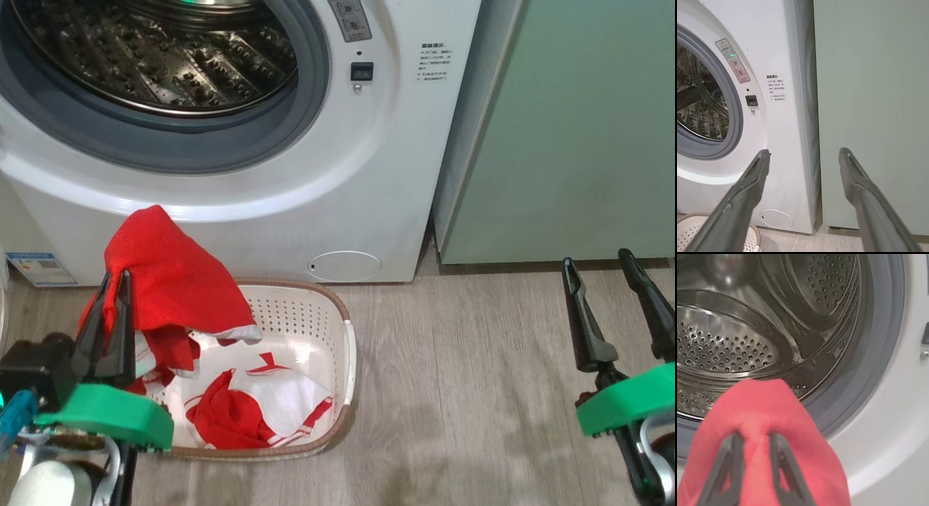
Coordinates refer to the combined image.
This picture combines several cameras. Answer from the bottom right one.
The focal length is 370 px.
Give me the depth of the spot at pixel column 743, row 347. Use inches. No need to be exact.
The spot at pixel column 743, row 347 lies at roughly 29 in from the camera.
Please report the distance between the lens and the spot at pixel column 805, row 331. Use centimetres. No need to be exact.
Seen from the camera, the spot at pixel column 805, row 331 lies at a depth of 73 cm.
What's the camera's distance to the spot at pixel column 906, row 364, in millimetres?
The z-distance from the camera to the spot at pixel column 906, row 364 is 389 mm.
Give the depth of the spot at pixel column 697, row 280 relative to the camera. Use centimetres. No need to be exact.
The depth of the spot at pixel column 697, row 280 is 67 cm.
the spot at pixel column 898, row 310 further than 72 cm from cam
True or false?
false
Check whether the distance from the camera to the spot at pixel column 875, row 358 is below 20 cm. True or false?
false
